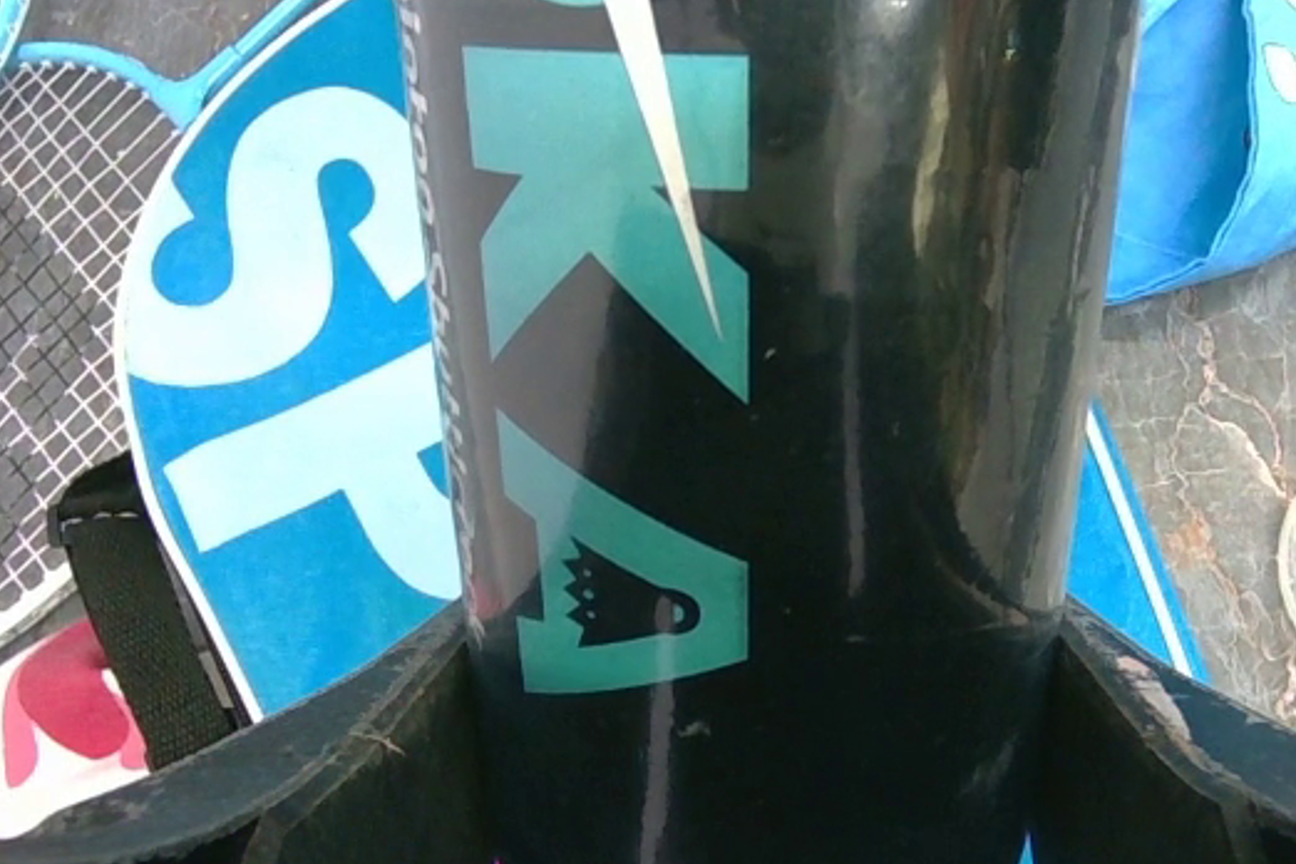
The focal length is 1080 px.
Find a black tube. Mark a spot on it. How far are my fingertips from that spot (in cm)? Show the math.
Where the fingertips would meet: at (767, 606), depth ≈ 14.9 cm
Black tube: at (768, 393), depth ≈ 8.0 cm
Ahead = object depth − fingertip depth = 8.0 − 14.9 = -6.9 cm
Right of the fingertips ≈ 0.1 cm
Down from the fingertips ≈ -2.4 cm
Straight-line distance = √(ahead² + right² + down²) = √((-6.9)² + 0.1² + (-2.4)²) = 7.3 cm
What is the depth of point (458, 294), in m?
0.087
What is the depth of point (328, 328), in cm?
29.7
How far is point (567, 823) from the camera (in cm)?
10.5
